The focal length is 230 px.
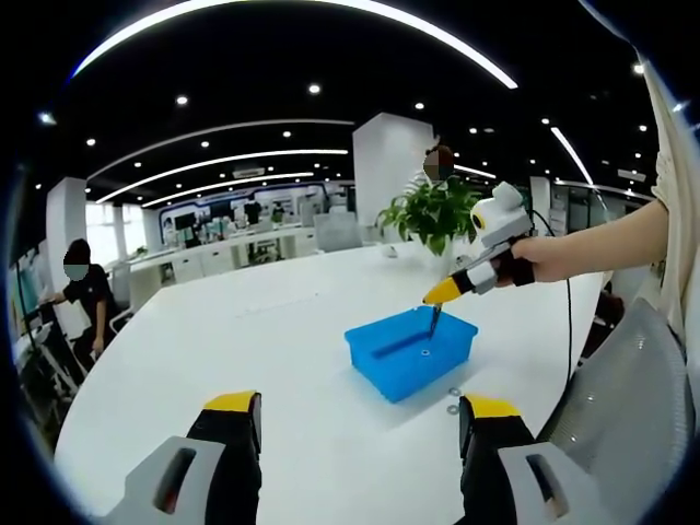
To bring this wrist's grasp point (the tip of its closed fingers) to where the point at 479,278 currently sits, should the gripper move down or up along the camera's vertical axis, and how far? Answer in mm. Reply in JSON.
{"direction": "up", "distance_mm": 66}

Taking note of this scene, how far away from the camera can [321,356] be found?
0.366m

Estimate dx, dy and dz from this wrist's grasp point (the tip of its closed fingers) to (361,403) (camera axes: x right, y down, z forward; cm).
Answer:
(-0.5, 9.0, 14.8)

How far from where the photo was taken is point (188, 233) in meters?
4.031

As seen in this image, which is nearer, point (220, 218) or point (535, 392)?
point (535, 392)

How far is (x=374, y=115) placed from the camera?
2.860 m

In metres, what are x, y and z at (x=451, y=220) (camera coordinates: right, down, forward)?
(0.290, -0.212, 0.700)

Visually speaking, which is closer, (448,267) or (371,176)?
(448,267)

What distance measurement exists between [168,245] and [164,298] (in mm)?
4930

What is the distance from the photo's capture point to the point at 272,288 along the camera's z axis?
717mm

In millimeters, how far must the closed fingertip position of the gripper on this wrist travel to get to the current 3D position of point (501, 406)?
70

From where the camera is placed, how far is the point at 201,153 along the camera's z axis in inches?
129.58

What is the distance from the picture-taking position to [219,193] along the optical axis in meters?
4.460

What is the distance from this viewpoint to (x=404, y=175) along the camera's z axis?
3.040 metres

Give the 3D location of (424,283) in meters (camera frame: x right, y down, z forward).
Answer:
(0.186, -0.003, 0.679)

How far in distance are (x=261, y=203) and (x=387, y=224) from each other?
493.5 cm

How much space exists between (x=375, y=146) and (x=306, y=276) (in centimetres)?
302.8

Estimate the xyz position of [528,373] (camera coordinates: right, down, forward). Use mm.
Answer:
(250, 134, 263)

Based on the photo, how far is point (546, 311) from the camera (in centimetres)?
43.3

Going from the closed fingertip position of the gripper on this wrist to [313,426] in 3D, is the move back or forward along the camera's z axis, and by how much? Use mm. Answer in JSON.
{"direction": "forward", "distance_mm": 113}

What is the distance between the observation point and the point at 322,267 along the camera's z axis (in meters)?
0.927

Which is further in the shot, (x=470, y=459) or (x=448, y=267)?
(x=448, y=267)

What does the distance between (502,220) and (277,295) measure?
59.9 cm

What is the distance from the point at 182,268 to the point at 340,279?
2.321 metres

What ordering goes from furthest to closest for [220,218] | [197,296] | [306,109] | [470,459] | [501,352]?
[220,218] > [306,109] > [197,296] > [501,352] > [470,459]

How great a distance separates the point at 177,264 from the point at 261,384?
2.578 m

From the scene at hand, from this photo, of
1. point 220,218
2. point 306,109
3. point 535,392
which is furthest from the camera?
point 220,218
